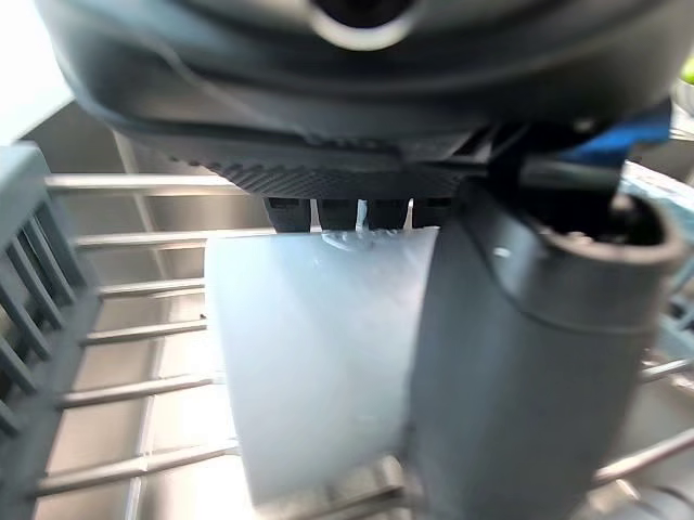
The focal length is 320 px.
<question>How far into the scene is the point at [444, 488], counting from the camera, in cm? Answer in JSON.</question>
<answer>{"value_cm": 6.9}</answer>
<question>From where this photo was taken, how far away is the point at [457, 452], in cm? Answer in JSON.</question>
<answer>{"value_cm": 6.4}</answer>
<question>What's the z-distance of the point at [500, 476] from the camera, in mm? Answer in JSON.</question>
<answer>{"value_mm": 61}</answer>
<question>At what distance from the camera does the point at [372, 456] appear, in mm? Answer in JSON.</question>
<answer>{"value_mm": 79}</answer>
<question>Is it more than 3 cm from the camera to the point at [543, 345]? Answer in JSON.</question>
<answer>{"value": true}</answer>
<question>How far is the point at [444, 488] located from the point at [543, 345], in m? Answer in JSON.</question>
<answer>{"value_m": 0.041}</answer>
